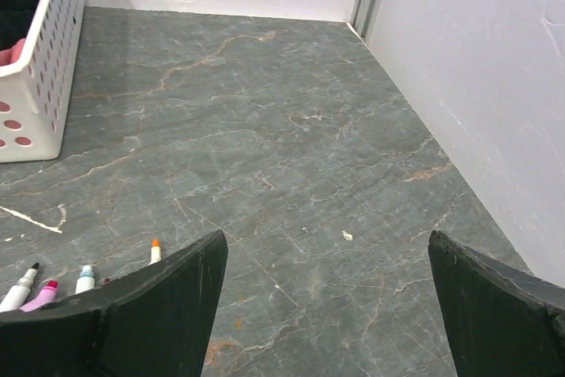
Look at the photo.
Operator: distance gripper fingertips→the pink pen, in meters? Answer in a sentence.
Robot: The gap is 0.173m.
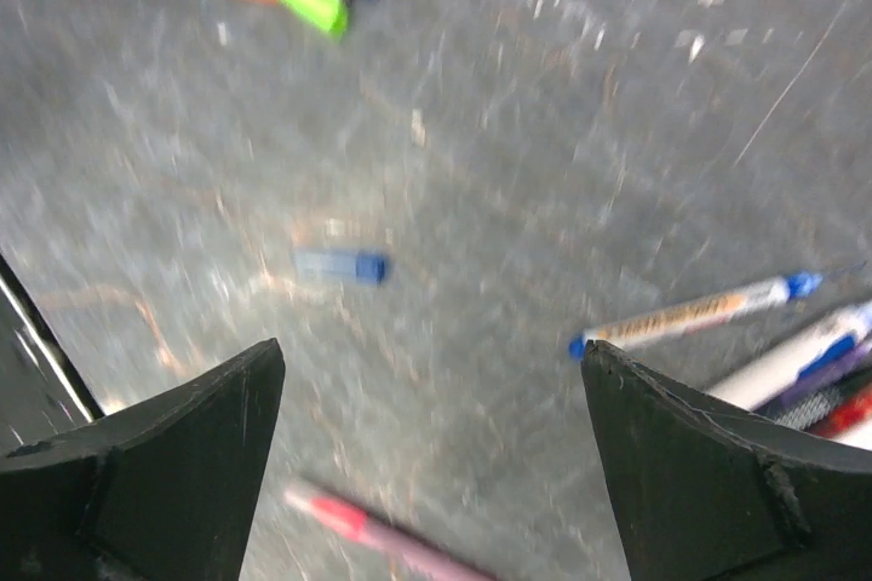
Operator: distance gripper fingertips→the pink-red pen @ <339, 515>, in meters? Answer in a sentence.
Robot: The gap is 0.131m.
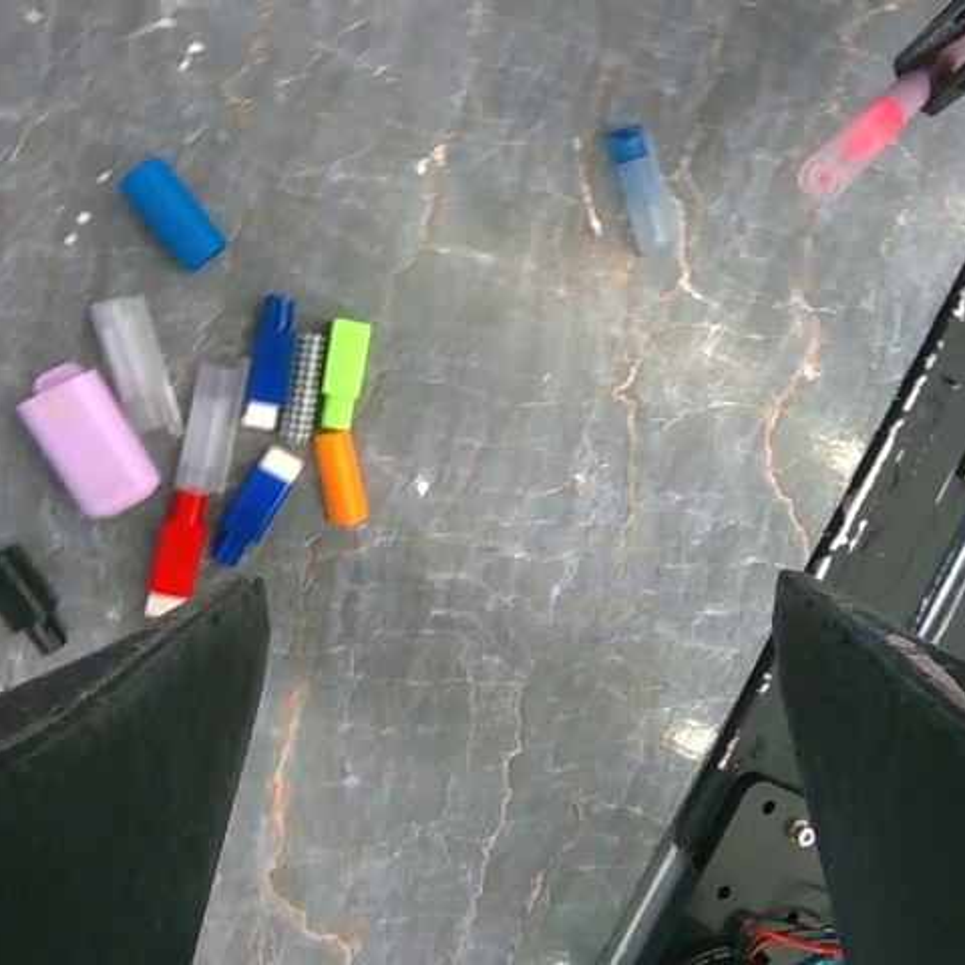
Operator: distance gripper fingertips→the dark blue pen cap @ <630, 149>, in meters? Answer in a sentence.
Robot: The gap is 0.203m.
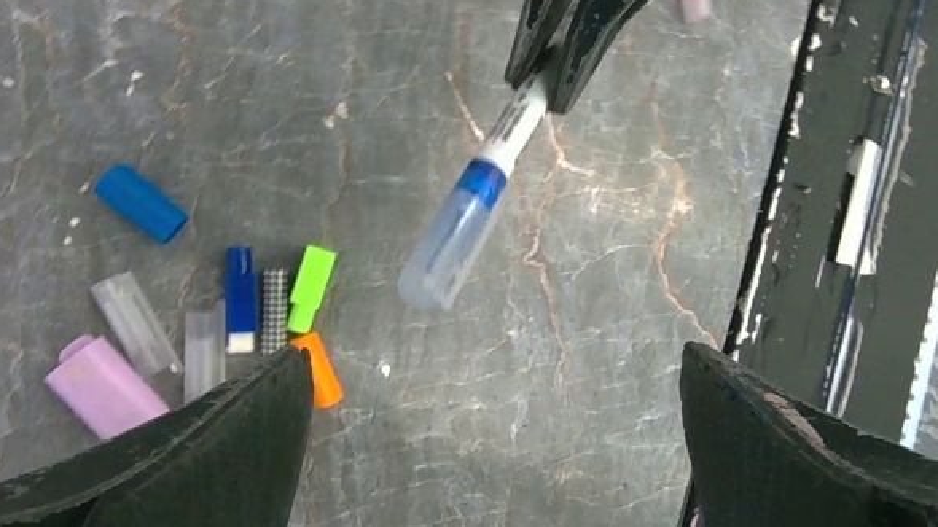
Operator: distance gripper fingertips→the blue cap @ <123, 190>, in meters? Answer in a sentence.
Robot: The gap is 0.179m.
